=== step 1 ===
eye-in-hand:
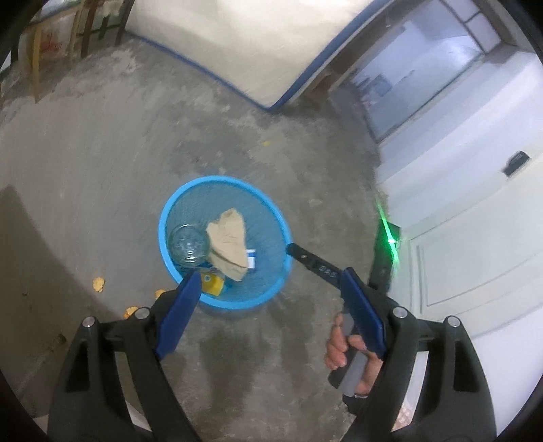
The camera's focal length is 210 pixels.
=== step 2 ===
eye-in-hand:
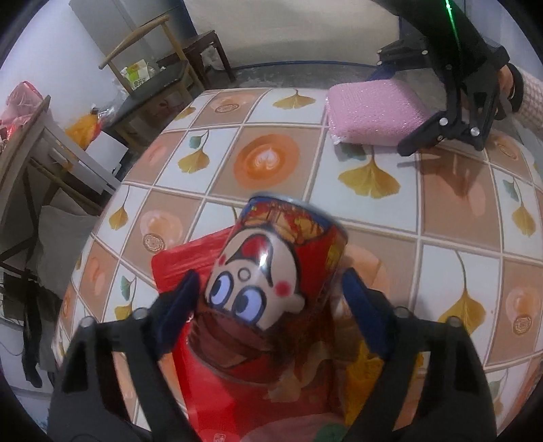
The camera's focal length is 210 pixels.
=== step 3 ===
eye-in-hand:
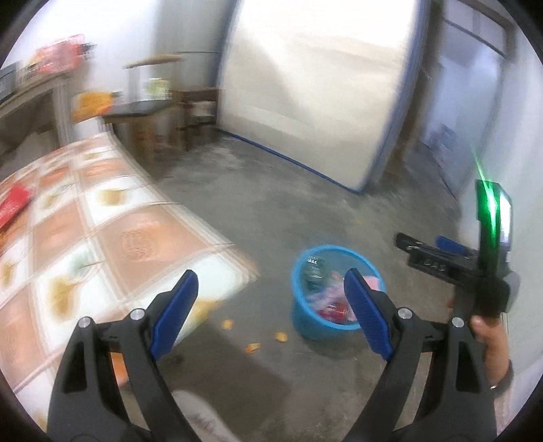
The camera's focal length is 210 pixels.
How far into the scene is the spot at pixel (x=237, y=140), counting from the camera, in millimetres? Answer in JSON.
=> {"answer_mm": 1632}
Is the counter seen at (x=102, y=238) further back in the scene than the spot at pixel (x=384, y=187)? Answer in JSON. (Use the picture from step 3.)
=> {"answer": false}
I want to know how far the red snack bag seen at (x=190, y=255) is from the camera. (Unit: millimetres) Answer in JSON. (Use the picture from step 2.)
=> {"answer_mm": 162}
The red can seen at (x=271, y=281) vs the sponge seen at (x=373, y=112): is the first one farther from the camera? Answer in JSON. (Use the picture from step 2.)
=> {"answer": false}
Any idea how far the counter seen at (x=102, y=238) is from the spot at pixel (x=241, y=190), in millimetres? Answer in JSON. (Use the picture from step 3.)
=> {"answer_mm": 948}
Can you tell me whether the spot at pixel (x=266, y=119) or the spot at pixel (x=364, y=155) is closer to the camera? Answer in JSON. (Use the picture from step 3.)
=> {"answer": "spot at pixel (x=364, y=155)"}
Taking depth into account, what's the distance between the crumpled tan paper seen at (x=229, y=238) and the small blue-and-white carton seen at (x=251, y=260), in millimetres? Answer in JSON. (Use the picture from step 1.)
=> {"answer_mm": 67}
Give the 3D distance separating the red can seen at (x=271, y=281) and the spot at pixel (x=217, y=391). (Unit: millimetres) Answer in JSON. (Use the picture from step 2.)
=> {"answer_mm": 117}
